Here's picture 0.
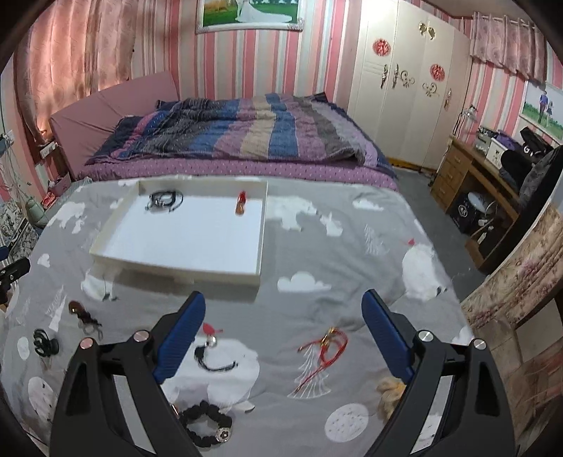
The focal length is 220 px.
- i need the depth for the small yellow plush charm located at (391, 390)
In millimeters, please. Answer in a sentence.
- The small yellow plush charm located at (391, 390) is at a depth of 199 millimetres.
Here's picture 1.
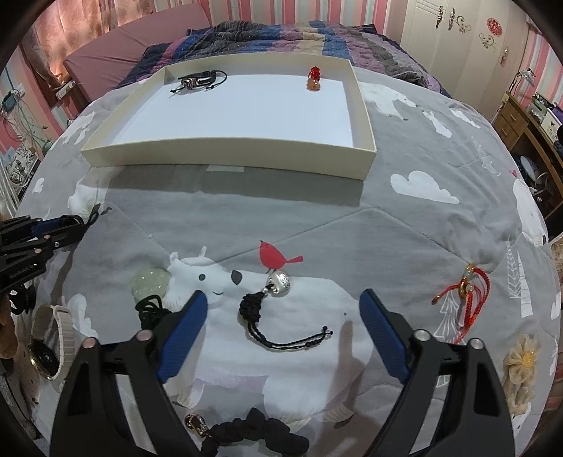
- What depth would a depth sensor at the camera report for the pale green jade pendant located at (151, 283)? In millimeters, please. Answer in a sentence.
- From the viewpoint of this photo, the pale green jade pendant located at (151, 283) is 133 millimetres away.
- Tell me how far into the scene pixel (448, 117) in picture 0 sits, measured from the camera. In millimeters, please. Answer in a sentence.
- Pixel (448, 117) in picture 0 appears at a camera distance of 1845 millimetres.
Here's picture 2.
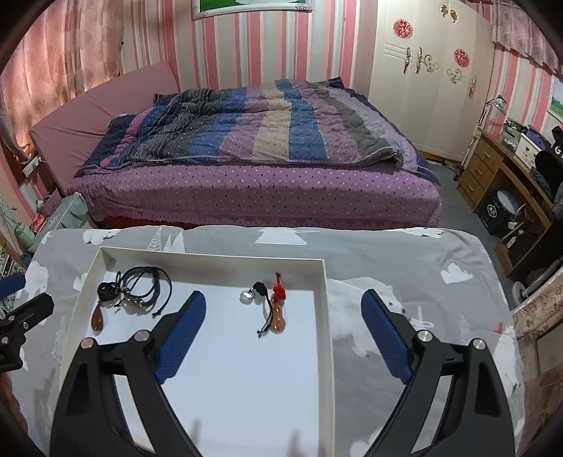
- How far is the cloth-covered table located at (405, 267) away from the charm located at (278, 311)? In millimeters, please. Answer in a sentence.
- The distance of the cloth-covered table located at (405, 267) from the charm located at (278, 311) is about 190 millimetres.
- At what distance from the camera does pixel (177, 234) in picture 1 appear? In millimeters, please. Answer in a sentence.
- The distance from the camera to pixel (177, 234) in picture 1 comes out to 152 millimetres.
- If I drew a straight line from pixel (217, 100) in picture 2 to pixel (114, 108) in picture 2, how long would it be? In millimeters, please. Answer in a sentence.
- The estimated distance from pixel (114, 108) in picture 2 to pixel (217, 100) in picture 2 is 949 millimetres.
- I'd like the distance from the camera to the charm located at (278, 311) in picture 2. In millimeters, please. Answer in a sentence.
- The camera is separated from the charm located at (278, 311) in picture 2 by 232 millimetres.
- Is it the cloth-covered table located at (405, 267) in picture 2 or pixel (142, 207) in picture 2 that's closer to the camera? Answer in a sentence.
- In the depth comparison of the cloth-covered table located at (405, 267) in picture 2 and pixel (142, 207) in picture 2, the closer one is the cloth-covered table located at (405, 267) in picture 2.
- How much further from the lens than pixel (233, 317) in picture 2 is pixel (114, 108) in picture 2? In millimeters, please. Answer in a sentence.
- The extra depth of pixel (114, 108) in picture 2 over pixel (233, 317) in picture 2 is 946 millimetres.
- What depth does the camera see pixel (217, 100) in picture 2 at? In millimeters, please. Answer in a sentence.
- The depth at pixel (217, 100) in picture 2 is 1304 millimetres.
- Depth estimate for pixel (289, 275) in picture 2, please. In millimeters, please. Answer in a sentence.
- The image puts pixel (289, 275) in picture 2 at a depth of 254 millimetres.
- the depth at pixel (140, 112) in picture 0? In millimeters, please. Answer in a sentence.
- Pixel (140, 112) in picture 0 is at a depth of 1635 millimetres.
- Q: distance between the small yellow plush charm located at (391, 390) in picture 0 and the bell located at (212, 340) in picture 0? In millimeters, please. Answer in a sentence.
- The direct distance between the small yellow plush charm located at (391, 390) in picture 0 and the bell located at (212, 340) in picture 0 works out to 250 millimetres.
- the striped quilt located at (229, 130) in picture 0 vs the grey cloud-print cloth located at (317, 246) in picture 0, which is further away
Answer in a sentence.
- From the camera's viewpoint, the farther of the striped quilt located at (229, 130) in picture 0 and the grey cloud-print cloth located at (317, 246) in picture 0 is the striped quilt.
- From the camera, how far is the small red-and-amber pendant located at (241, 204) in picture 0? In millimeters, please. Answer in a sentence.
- From where the picture was taken, the small red-and-amber pendant located at (241, 204) in picture 0 is about 444 millimetres away.
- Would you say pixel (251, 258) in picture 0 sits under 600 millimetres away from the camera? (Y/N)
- Y.
